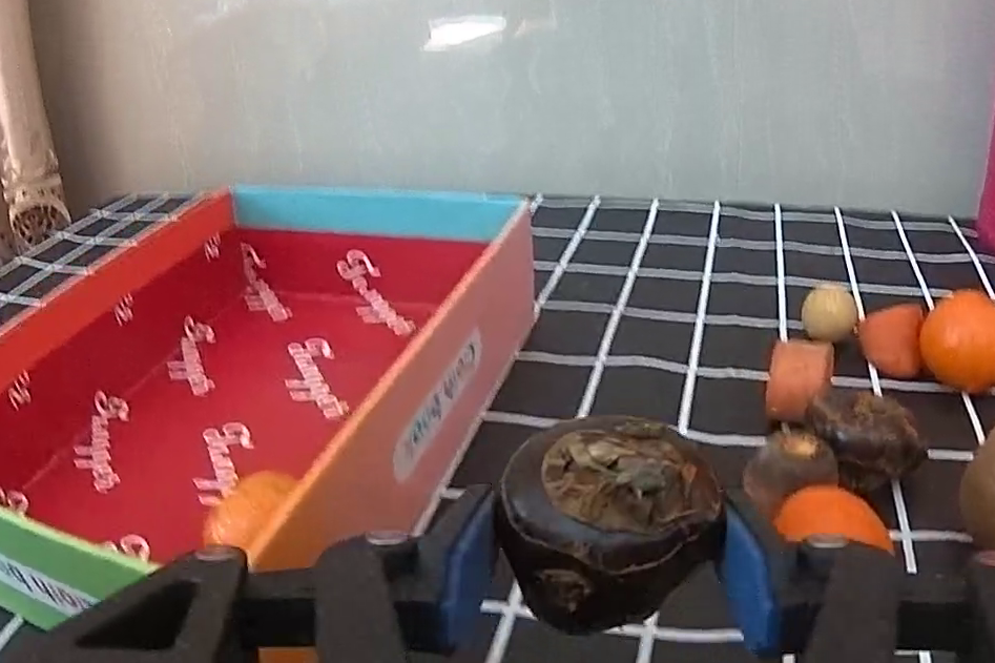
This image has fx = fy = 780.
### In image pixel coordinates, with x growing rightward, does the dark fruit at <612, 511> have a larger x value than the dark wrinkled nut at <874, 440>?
no

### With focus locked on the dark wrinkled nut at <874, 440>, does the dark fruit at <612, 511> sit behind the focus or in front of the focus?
in front of the focus

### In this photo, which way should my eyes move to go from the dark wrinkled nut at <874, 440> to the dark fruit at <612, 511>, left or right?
left

